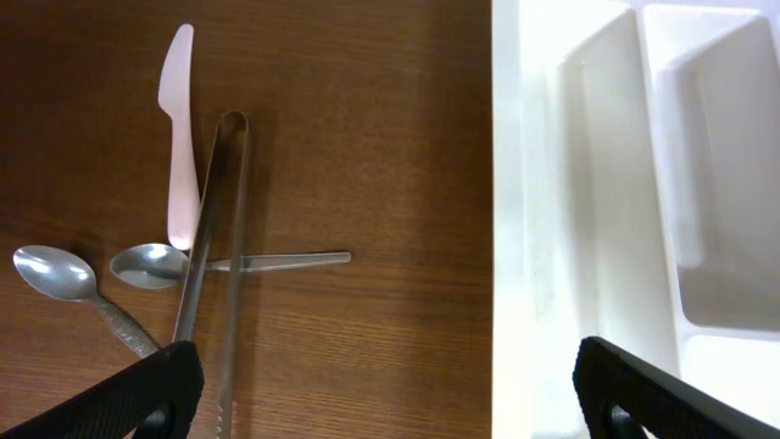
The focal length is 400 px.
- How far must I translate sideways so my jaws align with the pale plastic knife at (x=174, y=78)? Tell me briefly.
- 15.7 cm to the left or so.
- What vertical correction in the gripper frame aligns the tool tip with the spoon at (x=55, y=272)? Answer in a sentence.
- It's 5.5 cm down in the gripper's frame.
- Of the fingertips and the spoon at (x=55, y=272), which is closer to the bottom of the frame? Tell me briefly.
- The fingertips are closer to the bottom edge than the spoon at (x=55, y=272).
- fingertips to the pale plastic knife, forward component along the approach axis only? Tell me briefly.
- 22.9 cm more.
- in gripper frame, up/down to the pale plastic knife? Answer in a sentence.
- Jog 3.9 cm up.
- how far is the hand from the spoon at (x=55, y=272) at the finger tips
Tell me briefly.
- About 23.6 cm from the spoon at (x=55, y=272).
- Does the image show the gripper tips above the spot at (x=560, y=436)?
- Yes.
